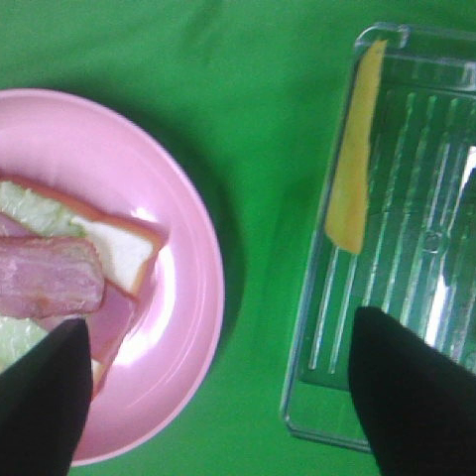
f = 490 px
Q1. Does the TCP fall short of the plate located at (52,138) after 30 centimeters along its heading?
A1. no

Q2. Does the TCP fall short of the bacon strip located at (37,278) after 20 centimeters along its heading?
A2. no

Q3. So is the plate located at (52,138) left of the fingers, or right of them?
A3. Left!

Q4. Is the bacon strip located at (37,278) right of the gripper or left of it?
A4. Left, as far as I can tell.

